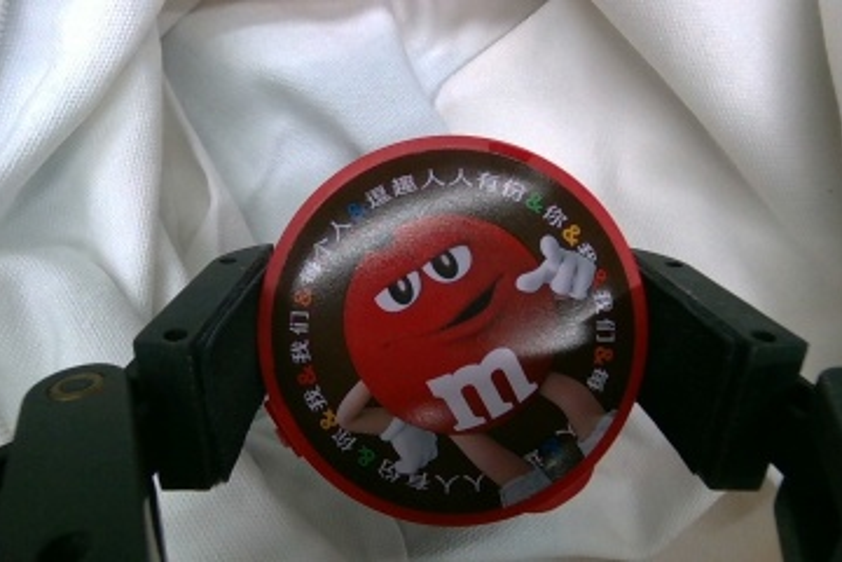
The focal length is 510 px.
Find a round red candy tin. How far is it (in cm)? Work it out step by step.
Position in the image: (454, 300)
Edge pixels: (452, 136), (452, 523)
Size in the image = 523 − 136 = 387 px
Real size ≈ 6.0 cm
Distance from the camera = focal length × real size ÷ size in the image = 510 × 6.0 ÷ 387 = 7.9 cm
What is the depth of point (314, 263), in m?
0.08
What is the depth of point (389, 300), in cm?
7.8
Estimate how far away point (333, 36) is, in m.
0.16
